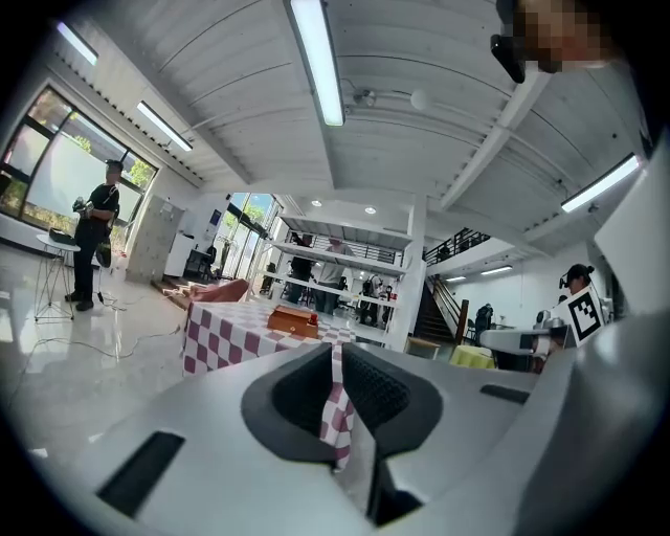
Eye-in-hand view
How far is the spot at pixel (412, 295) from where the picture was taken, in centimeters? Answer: 208.9 centimeters.
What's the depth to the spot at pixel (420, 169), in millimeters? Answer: 1881 millimeters.
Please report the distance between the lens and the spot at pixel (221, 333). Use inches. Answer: 21.9 inches.
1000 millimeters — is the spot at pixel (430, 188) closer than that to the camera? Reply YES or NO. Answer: NO.
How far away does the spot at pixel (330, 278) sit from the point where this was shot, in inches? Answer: 101.9 inches.
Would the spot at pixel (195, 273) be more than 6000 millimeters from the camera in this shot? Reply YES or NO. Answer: NO.
